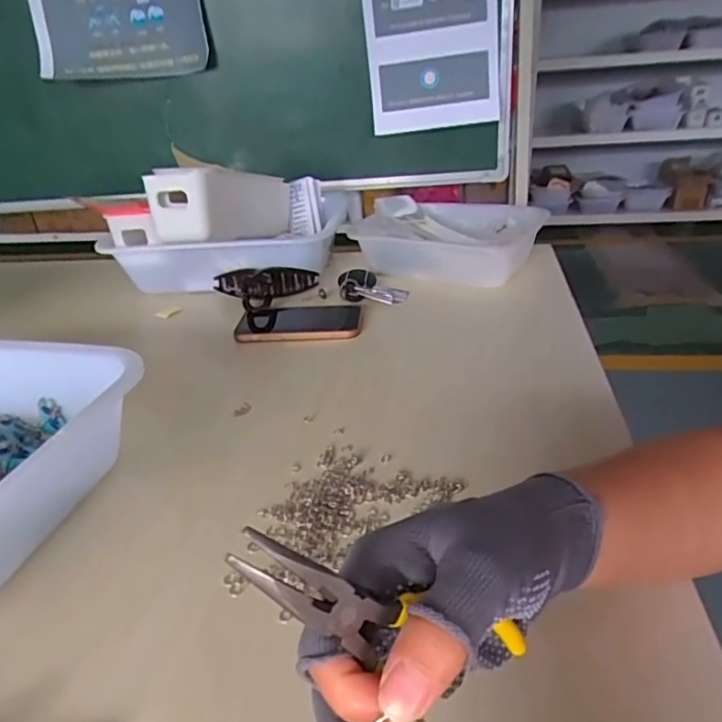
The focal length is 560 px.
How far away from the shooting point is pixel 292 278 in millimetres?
753

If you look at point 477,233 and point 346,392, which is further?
point 477,233

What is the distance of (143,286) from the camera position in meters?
0.816

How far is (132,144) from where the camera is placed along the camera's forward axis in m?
1.113

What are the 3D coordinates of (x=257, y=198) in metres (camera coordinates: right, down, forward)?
(-0.151, -0.235, 0.806)

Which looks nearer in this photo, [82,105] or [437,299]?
[437,299]

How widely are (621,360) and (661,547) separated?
6.322ft

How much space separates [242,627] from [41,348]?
0.309 metres

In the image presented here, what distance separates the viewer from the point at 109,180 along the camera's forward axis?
3.892 ft

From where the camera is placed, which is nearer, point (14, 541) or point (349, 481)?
point (14, 541)

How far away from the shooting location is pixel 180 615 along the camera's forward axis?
0.331 metres

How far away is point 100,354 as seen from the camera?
46.5 centimetres

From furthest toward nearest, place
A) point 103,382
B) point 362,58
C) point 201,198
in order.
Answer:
point 362,58 > point 201,198 > point 103,382

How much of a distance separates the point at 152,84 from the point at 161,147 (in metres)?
0.125

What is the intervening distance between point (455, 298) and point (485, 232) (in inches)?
6.70

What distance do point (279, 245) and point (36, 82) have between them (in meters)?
0.688

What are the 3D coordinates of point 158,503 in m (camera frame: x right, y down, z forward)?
(-0.158, 0.111, 0.435)

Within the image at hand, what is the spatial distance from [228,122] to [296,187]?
0.283 meters

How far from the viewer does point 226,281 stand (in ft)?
2.520

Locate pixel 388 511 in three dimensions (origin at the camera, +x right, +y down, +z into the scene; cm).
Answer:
(2.0, 10.6, 39.1)

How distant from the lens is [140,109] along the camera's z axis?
1.048m

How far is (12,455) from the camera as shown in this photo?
0.426 metres

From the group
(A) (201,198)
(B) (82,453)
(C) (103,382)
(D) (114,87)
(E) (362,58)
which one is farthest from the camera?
(D) (114,87)
